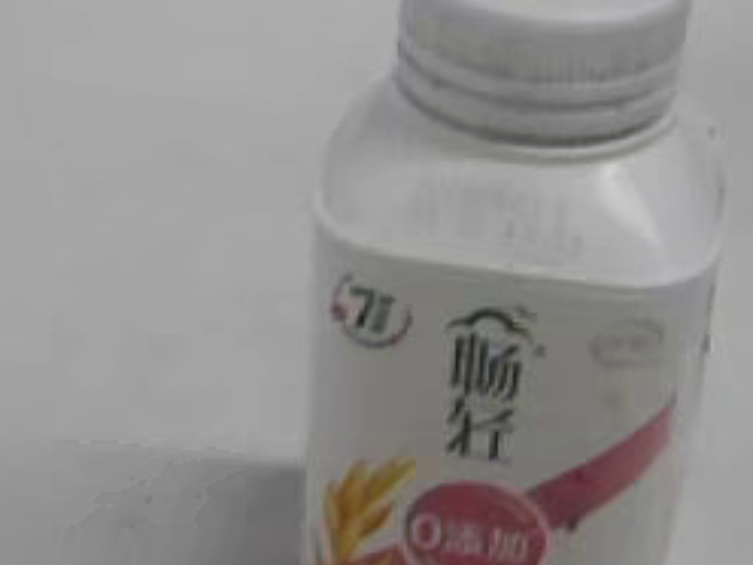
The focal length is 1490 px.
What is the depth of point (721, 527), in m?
0.291
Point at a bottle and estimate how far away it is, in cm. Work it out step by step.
Pixel: (502, 438)
Edges: (313, 303), (703, 362)
Span in the image = sqrt((703 - 313)^2 + (362 - 303)^2) = 394 px
Physical span: about 5.6 cm
Distance from the camera = focal length * physical span / span in the image = 1490 * 5.6 / 394 = 21.2 cm
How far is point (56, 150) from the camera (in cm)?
39.4
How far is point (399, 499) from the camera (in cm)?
21.5
